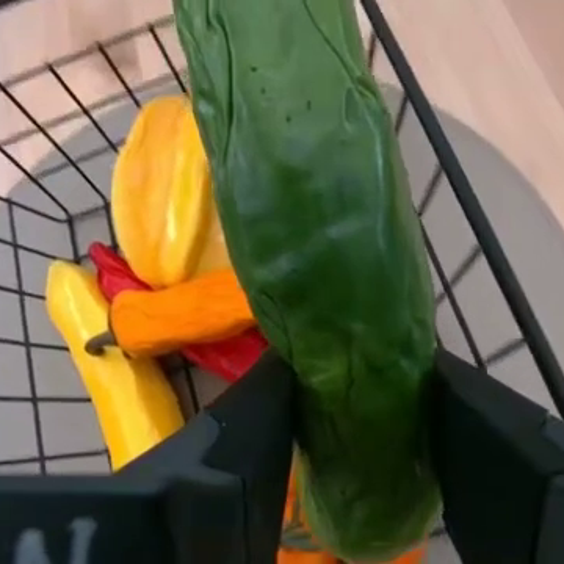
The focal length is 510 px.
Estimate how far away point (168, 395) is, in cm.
24.5
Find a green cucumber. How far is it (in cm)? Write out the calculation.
Pixel: (315, 251)
Edges: (245, 289), (423, 242)
Size in the image = √((423 - 245)² + (289 - 242)²) = 184 px
Actual size ≈ 3.2 cm
Depth = focal length × actual size / size in the image = 510 × 3.2 / 184 = 8.9 cm
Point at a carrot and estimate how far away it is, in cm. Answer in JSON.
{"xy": [184, 314], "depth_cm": 22.4}
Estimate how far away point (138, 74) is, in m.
0.341
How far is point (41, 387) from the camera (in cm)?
27.9
